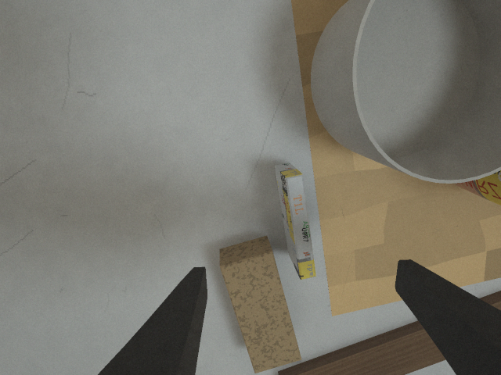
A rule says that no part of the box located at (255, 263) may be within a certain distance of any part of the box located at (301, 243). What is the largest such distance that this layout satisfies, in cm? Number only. 1
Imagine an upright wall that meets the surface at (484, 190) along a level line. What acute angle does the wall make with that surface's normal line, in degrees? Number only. 86
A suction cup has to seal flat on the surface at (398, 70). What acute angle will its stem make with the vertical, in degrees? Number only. 0
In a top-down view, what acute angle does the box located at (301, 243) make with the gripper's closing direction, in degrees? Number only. 82
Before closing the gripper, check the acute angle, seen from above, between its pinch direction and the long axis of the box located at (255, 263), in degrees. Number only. 77
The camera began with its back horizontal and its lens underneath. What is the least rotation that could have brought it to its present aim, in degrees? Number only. 16
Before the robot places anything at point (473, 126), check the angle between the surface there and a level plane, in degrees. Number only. 89
